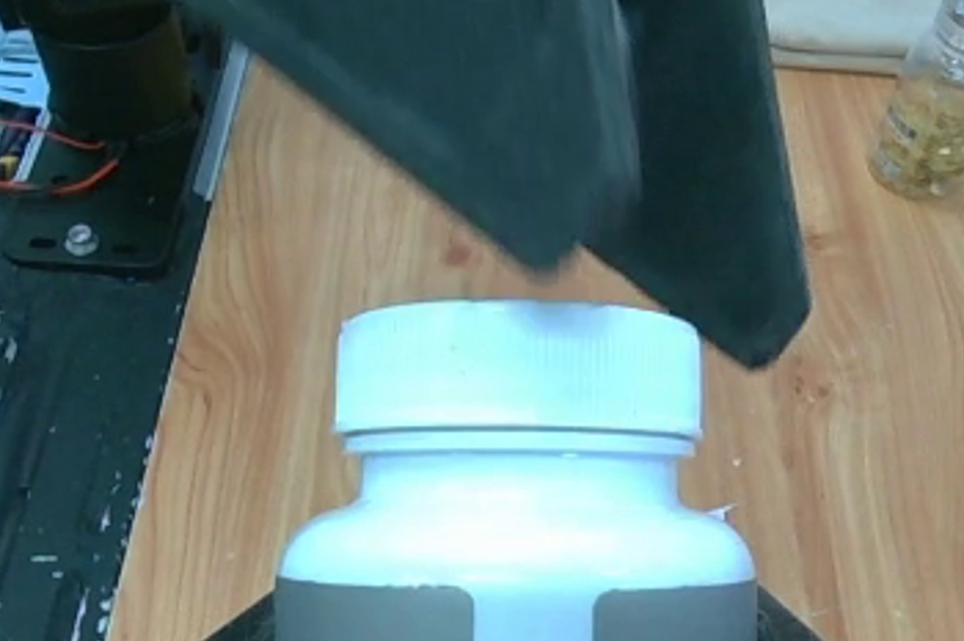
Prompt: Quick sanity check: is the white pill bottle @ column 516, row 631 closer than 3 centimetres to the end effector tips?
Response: no

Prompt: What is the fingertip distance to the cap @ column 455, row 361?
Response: 59 millimetres

